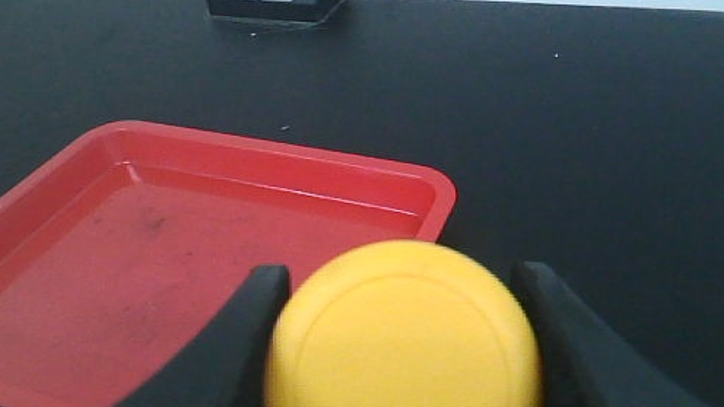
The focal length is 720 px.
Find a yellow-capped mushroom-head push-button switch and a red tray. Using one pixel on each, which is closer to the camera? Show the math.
Yellow-capped mushroom-head push-button switch: pixel (405, 391), depth ≈ 8.5 cm
Red tray: pixel (94, 270), depth ≈ 51.4 cm
Compare the depths: 8.5 < 51.4
Answer: yellow-capped mushroom-head push-button switch
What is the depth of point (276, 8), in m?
0.853
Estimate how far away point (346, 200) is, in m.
0.558
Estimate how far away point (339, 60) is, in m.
0.767
